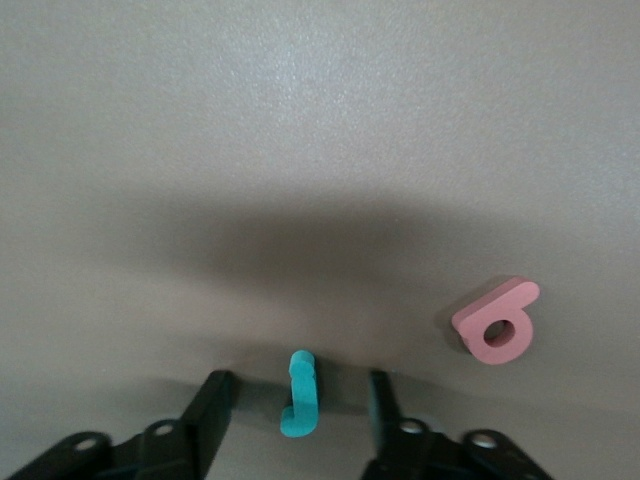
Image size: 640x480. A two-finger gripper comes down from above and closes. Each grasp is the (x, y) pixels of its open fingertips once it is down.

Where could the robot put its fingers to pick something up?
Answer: [[256, 387], [346, 397]]

